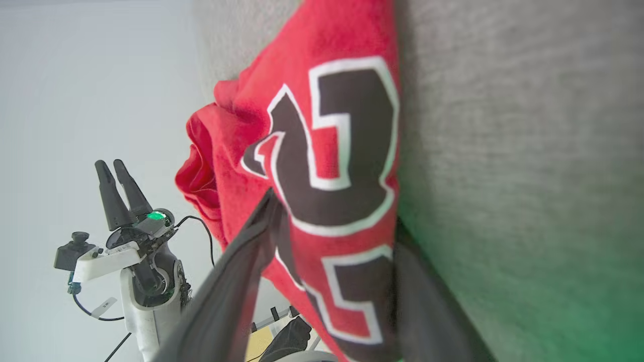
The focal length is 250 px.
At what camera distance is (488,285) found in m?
0.067

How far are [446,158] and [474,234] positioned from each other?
2.2 cm

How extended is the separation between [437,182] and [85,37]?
3.339 feet

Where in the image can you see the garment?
(322, 100)

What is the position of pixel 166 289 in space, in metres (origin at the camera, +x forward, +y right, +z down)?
(0.307, -0.196, 0.141)

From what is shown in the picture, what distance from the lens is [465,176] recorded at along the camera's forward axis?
63 millimetres

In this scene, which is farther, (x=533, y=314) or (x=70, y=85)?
(x=70, y=85)

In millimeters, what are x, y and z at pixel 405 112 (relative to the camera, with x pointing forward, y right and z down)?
(71, 24, -19)

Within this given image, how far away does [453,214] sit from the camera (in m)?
0.070

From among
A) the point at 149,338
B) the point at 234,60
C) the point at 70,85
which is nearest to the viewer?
the point at 234,60

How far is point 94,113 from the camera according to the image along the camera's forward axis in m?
0.699

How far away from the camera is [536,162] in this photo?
0.159 feet

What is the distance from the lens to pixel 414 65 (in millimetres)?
62

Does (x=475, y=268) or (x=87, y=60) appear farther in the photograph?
(x=87, y=60)

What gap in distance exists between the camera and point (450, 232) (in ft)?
0.238

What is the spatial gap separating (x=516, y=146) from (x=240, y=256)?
0.250ft

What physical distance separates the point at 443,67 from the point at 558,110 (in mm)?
24

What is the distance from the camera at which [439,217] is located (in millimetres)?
74
